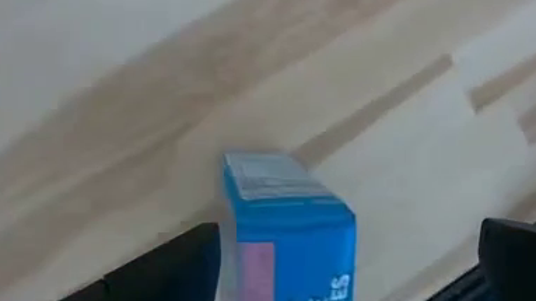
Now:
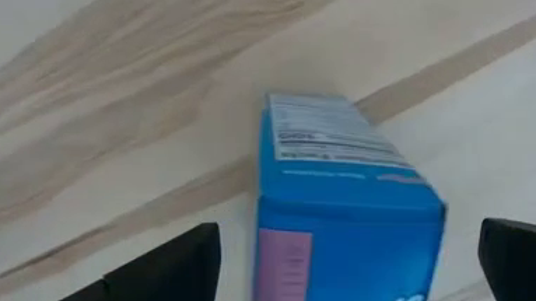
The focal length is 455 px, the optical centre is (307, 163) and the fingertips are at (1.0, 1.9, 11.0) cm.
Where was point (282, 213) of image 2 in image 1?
[252, 232]
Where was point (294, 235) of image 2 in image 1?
[262, 245]
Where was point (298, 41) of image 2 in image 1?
[241, 111]
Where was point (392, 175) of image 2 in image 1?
[321, 200]
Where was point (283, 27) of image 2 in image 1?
[228, 101]
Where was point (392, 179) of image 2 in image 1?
[321, 203]
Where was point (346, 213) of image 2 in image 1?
[290, 229]
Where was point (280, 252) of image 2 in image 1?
[253, 257]
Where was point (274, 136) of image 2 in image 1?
[237, 184]
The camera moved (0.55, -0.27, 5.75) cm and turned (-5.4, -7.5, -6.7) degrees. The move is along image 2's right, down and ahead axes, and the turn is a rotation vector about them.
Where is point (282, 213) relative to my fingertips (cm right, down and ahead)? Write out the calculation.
In image 1: (252, 232)
Lens distortion: small
Without the rotation = (252, 232) rotated by (5.4, 7.5, 6.7) degrees = (307, 185)
Shift in y = 185 - 213 = -28 px
Pixels from centre = 185 - 163 = 22 px
Depth = (focal length * move down - pixels from centre * move ahead) / shift = (455 * (-0.27) - 22 * 5.75) / (-28) = (-122.85 - 126.5) / (-28) = -249.35 / (-28) = 8.9 cm
Right of the camera = (x - centre x) * depth / focal length = (282 - 307) * 8.9 / 455 = -0.5 cm
Down from the camera = (y - centre y) * depth / focal length = (213 - 163) * 8.9 / 455 = 1.0 cm
Offset = (right, down, depth) - fingertips = (-0.5, 1.0, 8.9) - (1.0, 1.9, 11.0) = (-1.5, -0.9, -2.1) cm
Between the fingers? maybe
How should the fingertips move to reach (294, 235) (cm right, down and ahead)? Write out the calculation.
In image 1: (262, 245)
Lens distortion: small
Without the rotation = (262, 245) rotated by (5.4, 7.5, 6.7) degrees = (315, 199)
Shift in y = 199 - 235 = -36 px
Pixels from centre = 199 - 163 = 36 px
Depth = (focal length * move down - pixels from centre * move ahead) / shift = (455 * (-0.27) - 36 * 5.75) / (-36) = (-122.85 - 207) / (-36) = -329.85 / (-36) = 9.2 cm
Right of the camera = (x - centre x) * depth / focal length = (294 - 307) * 9.2 / 455 = -0.3 cm
Down from the camera = (y - centre y) * depth / focal length = (235 - 163) * 9.2 / 455 = 1.5 cm
Offset = (right, down, depth) - fingertips = (-0.3, 1.5, 9.2) - (1.0, 1.9, 11.0) = (-1.3, -0.4, -1.8) cm
Between the fingers? maybe
